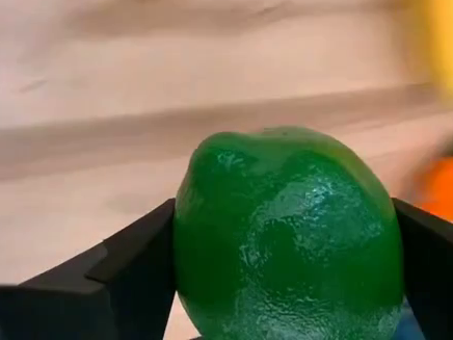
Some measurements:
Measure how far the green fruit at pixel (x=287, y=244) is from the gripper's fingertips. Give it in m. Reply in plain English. About 0.037 m from the green fruit at pixel (x=287, y=244).
